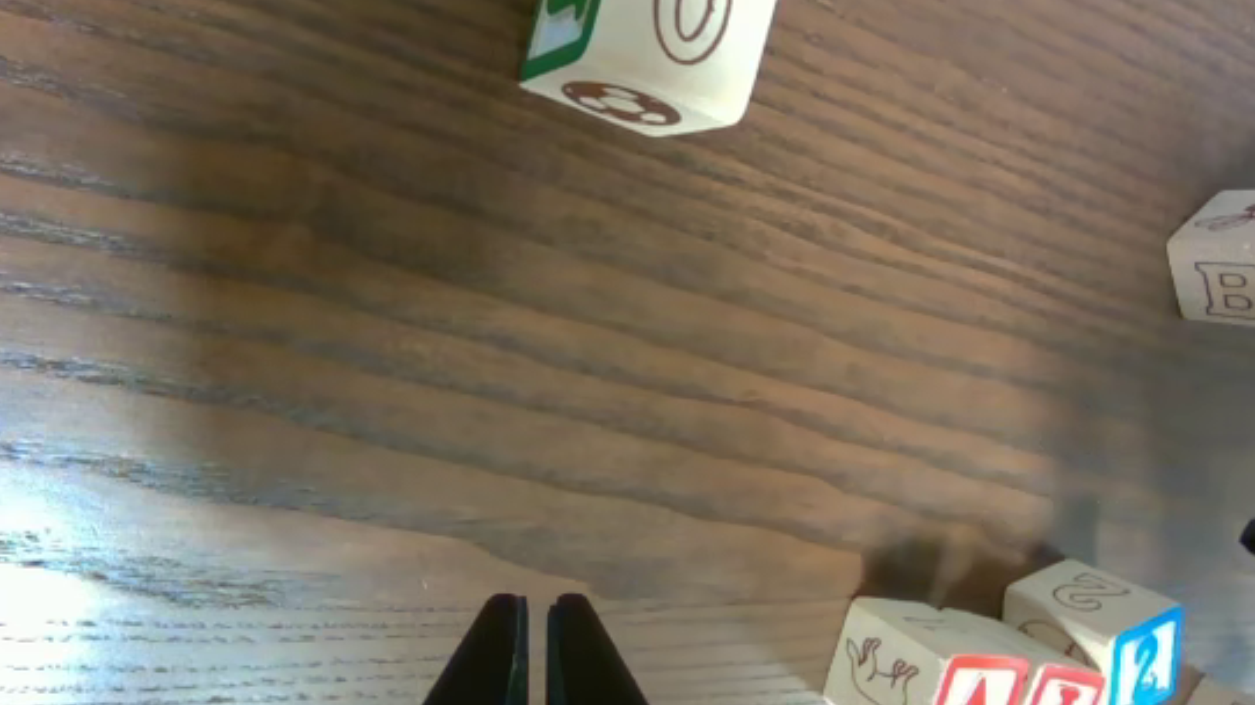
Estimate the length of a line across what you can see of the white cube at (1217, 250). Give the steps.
Real span ≈ 3.7 cm
Edge pixels: (1217, 195), (1217, 321)
Span in the image = 321 − 195 = 126 px
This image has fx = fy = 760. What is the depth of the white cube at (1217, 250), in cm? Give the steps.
Distance from the camera = focal length × real span / span in the image = 760 × 3.7 / 126 = 22.3 cm
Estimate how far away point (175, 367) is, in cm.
12.6
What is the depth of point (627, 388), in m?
0.160
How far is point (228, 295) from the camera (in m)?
0.127
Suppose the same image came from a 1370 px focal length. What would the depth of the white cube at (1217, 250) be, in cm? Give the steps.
Distance from the camera = focal length × real span / span in the image = 1370 × 3.7 / 126 = 40.2 cm
